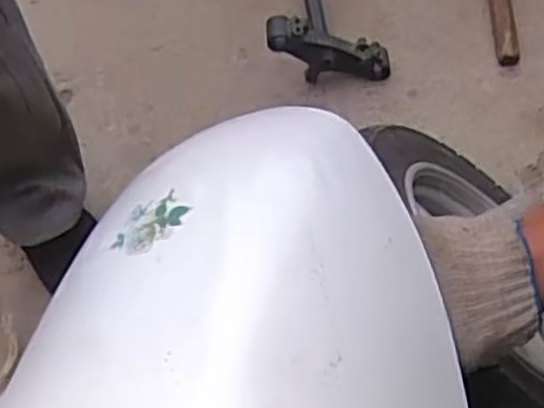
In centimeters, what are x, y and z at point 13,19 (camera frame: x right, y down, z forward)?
(-25.5, -18.2, 79.9)

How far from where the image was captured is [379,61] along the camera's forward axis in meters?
1.121

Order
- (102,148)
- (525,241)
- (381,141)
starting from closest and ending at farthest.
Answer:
(525,241), (381,141), (102,148)

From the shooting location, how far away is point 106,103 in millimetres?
1168

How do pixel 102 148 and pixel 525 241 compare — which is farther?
pixel 102 148

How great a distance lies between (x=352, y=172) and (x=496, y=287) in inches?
3.89

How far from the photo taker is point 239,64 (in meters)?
1.232

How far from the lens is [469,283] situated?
0.407 m

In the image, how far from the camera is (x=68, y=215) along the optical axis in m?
0.970

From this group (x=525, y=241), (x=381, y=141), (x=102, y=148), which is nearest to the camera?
(x=525, y=241)

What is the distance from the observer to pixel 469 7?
1.206m

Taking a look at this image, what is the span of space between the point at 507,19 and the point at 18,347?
814 millimetres

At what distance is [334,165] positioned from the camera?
41.4cm

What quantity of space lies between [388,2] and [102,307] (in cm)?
98.5

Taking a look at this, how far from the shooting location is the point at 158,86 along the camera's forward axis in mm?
1212

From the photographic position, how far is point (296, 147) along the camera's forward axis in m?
0.429

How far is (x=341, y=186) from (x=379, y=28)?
0.826 m

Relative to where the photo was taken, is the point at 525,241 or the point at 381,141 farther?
the point at 381,141

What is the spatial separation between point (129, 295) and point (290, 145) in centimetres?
13.6

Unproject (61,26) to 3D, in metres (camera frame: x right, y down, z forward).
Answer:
(-0.327, -0.277, 1.256)

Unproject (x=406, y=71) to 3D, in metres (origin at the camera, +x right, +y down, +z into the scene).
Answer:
(0.197, -0.192, 1.135)

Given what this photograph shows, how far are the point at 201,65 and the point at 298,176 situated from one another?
85.9 centimetres
